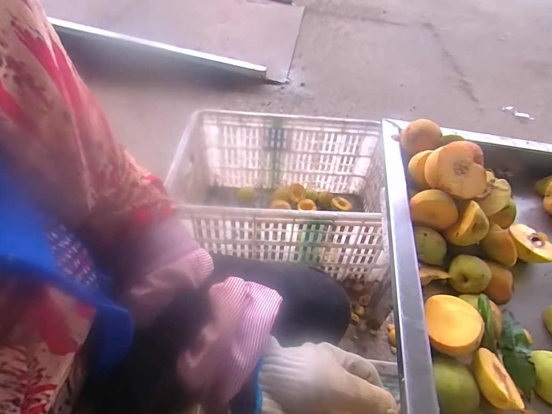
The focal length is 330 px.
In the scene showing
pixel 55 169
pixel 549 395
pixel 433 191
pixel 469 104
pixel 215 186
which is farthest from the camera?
pixel 469 104

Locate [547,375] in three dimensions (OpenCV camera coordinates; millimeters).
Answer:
(266, 164, 317)

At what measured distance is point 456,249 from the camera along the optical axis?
1.354ft

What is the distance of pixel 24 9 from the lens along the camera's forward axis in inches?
6.41

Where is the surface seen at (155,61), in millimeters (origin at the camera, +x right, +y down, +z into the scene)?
(-581, -705, 1563)

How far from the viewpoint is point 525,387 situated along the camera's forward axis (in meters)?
0.32

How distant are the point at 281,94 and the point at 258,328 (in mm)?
1363

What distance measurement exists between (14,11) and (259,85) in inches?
56.95

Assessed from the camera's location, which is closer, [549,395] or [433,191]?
[549,395]

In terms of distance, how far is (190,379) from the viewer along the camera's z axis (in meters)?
0.26

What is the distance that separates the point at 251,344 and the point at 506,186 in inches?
14.68

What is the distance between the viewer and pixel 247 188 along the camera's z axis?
1.02 metres

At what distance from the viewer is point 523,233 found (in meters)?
0.42

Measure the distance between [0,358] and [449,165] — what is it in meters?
0.45

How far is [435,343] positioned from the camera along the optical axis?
319 millimetres

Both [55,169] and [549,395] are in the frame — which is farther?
[549,395]

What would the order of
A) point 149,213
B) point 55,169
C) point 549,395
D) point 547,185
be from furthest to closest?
point 547,185, point 549,395, point 149,213, point 55,169

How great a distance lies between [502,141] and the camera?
51.8 cm

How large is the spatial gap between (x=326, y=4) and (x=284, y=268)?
8.627 feet

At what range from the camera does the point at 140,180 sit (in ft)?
0.94

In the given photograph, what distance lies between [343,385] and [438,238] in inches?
9.09

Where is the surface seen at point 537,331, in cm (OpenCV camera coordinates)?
(30.1, 14.2, 37.0)

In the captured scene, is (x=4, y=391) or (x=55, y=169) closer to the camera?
(x=4, y=391)
